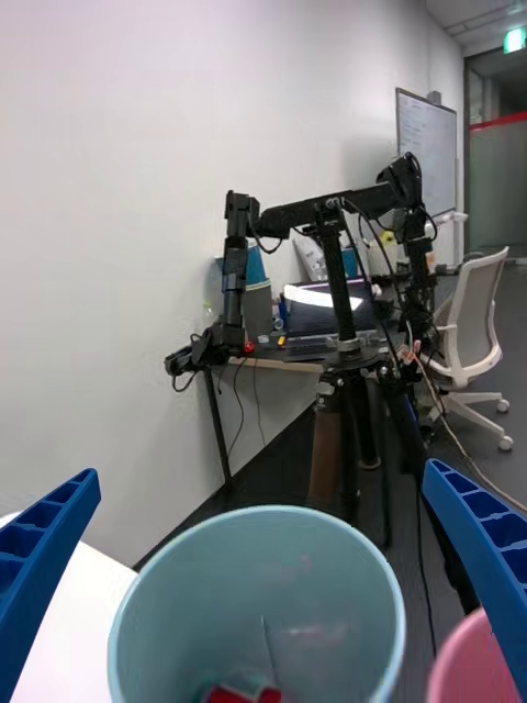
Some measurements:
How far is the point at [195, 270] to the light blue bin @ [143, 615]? 163 centimetres.
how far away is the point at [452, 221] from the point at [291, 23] 252 centimetres.
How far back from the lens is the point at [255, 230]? 72 centimetres.
